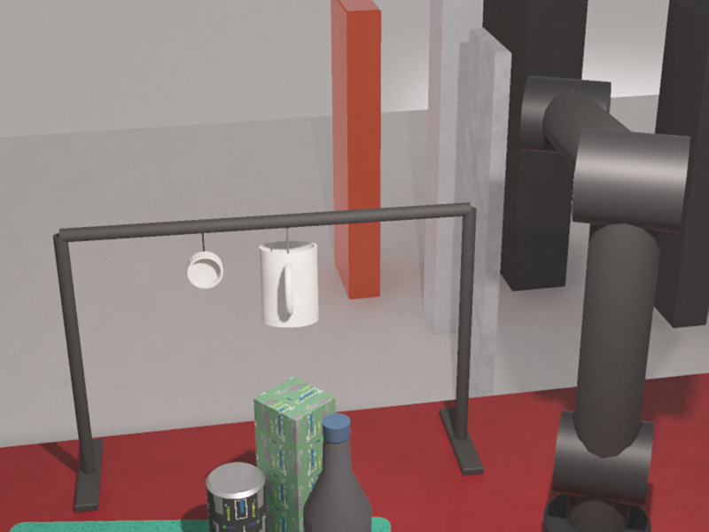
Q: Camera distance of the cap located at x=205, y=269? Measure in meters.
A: 1.6 m.
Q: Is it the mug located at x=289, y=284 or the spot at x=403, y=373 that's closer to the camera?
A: The mug located at x=289, y=284.
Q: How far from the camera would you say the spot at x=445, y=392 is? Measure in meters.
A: 3.6 m.
